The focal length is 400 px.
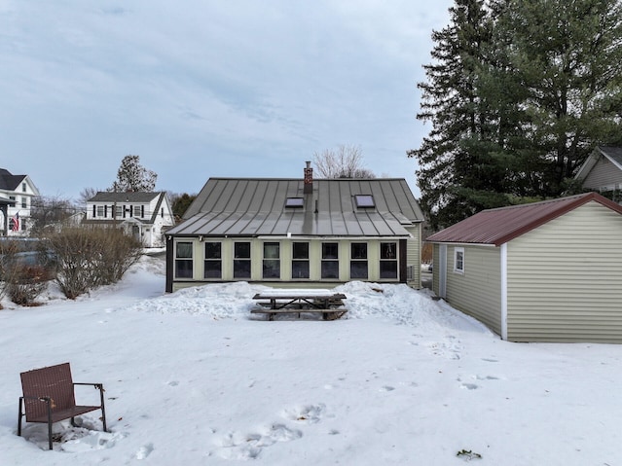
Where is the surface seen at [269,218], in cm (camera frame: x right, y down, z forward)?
(-201, -70, 1900)

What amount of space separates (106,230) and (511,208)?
17316 mm

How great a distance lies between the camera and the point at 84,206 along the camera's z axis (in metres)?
52.4

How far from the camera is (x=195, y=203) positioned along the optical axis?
2069 centimetres

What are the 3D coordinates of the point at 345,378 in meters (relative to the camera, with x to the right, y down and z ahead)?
(0.58, 2.49, 6.73)

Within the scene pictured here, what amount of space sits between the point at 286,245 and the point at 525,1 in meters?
17.8

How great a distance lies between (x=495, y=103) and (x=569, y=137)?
4136mm

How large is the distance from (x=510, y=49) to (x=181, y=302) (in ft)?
68.8

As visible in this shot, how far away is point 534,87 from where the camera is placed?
21096 millimetres

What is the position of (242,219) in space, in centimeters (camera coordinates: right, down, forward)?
(-324, -65, 1879)

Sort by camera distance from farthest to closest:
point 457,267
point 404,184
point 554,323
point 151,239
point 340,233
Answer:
point 151,239 > point 404,184 > point 340,233 > point 457,267 > point 554,323

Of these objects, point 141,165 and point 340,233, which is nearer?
point 340,233

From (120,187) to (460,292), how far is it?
5551 centimetres

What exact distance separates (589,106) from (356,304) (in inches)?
601

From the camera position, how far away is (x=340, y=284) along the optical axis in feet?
53.9

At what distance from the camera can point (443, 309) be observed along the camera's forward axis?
1283 cm

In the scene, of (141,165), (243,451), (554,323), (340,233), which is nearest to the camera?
(243,451)

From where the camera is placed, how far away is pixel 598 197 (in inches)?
386

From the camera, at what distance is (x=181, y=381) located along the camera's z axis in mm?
6653

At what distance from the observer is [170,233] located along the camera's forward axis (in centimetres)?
1640

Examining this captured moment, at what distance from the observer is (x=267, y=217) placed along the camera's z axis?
19185mm

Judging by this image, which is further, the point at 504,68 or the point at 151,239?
the point at 151,239

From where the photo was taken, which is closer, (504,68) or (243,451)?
(243,451)
